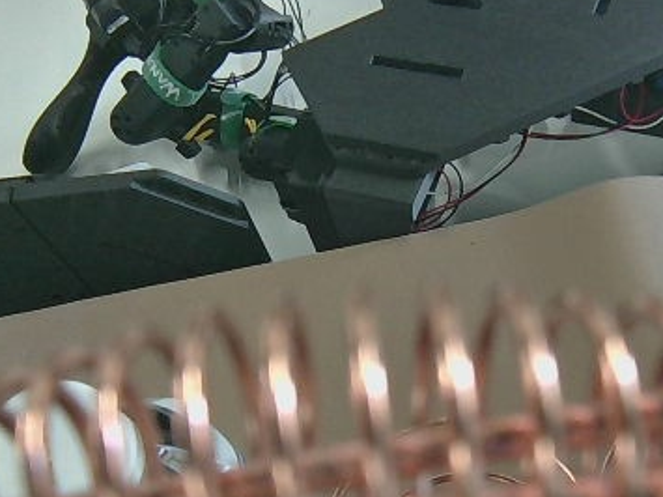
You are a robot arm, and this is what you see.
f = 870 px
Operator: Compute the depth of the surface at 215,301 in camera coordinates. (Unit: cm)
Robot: 45.3 cm
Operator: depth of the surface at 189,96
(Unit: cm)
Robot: 56.6 cm
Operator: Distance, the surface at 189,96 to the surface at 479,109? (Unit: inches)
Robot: 7.9 in
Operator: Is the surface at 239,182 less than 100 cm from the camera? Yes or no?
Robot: yes
